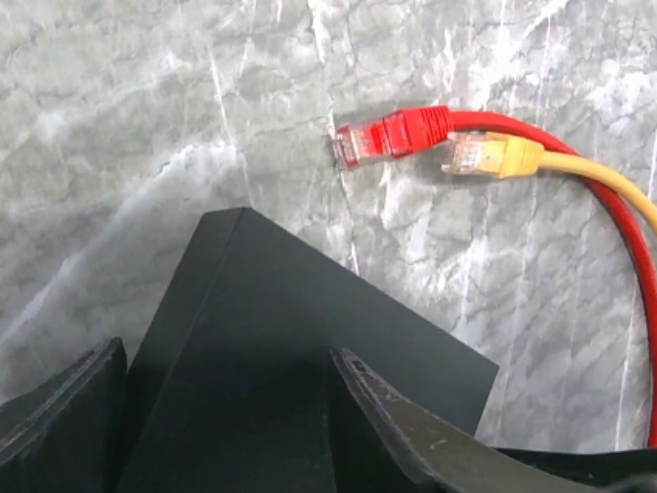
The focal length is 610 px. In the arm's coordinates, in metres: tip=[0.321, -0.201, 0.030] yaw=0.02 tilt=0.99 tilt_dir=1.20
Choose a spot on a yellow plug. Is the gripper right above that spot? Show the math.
Yellow plug: at (495, 154)
Spot straight below the gripper: (226, 361)
Offset right in the image ≈ 0.091 m
Offset up in the image ≈ 0.061 m
Image right, in the arm's axes = (cos(yaw), sin(yaw)) = (cos(0.02), sin(0.02)) = (1.000, 0.020)
Image up, in the arm's axes = (-sin(yaw), cos(yaw)) = (-0.020, 1.000)
Move = offset right × image right + offset up × image up = 0.091 × (1.000, 0.020) + 0.061 × (-0.020, 1.000) = (0.090, 0.063) m
Goal = tip + move = (0.321, -0.201) + (0.090, 0.063) = (0.411, -0.138) m
Distance to move = √(0.090² + 0.063²) = 0.110 m
Lined up (within 0.02 m)? 0.110 ≥ 0.02, so no
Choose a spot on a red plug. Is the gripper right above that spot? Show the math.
Red plug: at (409, 131)
Spot straight below the gripper: (226, 361)
Offset right in the image ≈ 0.063 m
Offset up in the image ≈ 0.067 m
Image right, in the arm's axes = (cos(yaw), sin(yaw)) = (cos(0.02), sin(0.02)) = (1.000, 0.020)
Image up, in the arm's axes = (-sin(yaw), cos(yaw)) = (-0.020, 1.000)
Move = offset right × image right + offset up × image up = 0.063 × (1.000, 0.020) + 0.067 × (-0.020, 1.000) = (0.062, 0.068) m
Goal = tip + move = (0.321, -0.201) + (0.062, 0.068) = (0.383, -0.133) m
Distance to move = √(0.062² + 0.068²) = 0.092 m
Lined up (within 0.02 m)? 0.092 ≥ 0.02, so no
